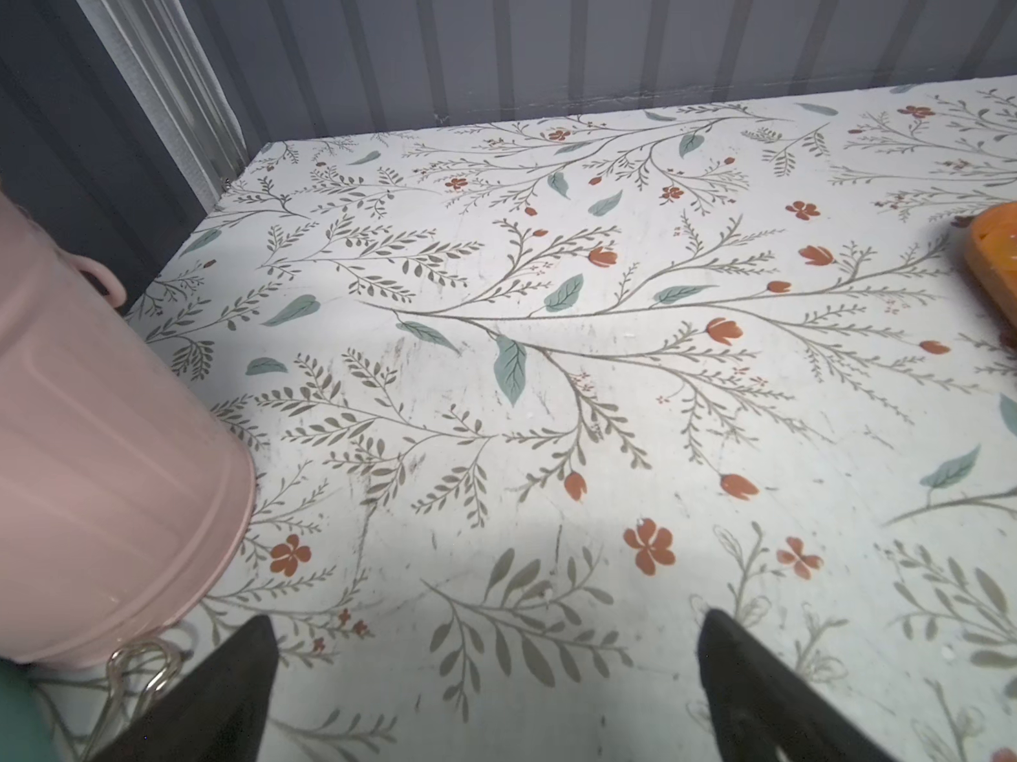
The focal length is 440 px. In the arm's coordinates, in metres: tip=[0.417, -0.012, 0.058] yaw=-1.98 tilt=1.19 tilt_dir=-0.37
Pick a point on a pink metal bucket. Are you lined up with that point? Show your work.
Pink metal bucket: pixel (33, 435)
Going straight down, the gripper lands at: (501, 675)
Offset right in the image ~ -0.112 m
Offset up in the image ~ 0.039 m
Image right, in the arm's axes = (cos(yaw), sin(yaw)) = (cos(-1.98), sin(-1.98)) = (-0.398, -0.917)
Image up, in the arm's axes = (-sin(yaw), cos(yaw)) = (0.917, -0.398)
Move = offset right * image right + offset up * image up = -0.112 * (-0.398, -0.917) + 0.039 * (0.917, -0.398) = (0.080, 0.087) m
New position = tip + move = (0.417, -0.012) + (0.080, 0.087) = (0.497, 0.075) m
Distance to move = sqrt(0.080**2 + 0.087**2) = 0.118 m
Lined up (within 0.02 m)? 0.118 >= 0.02, so no
